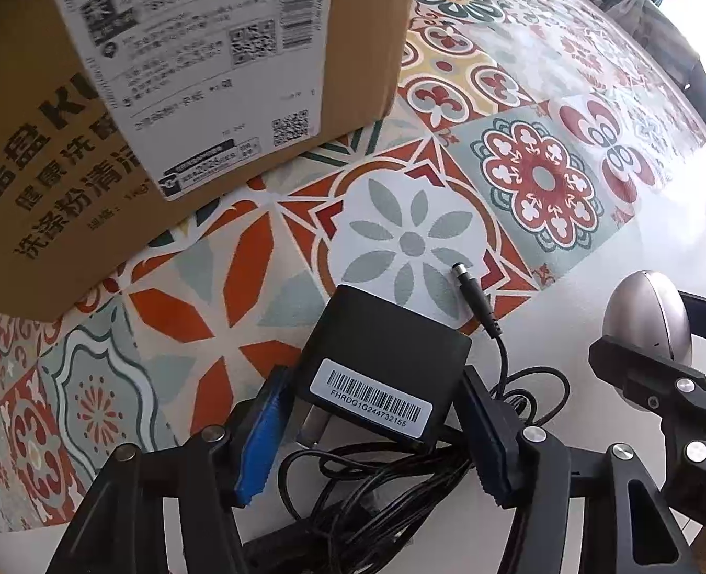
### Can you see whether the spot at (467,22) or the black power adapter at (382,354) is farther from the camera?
the spot at (467,22)

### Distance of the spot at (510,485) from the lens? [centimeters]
6 centimeters

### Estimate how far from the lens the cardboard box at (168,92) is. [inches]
3 inches

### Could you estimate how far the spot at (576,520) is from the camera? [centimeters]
11 centimeters

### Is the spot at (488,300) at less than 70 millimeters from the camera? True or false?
false

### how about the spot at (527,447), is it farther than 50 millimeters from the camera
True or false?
true

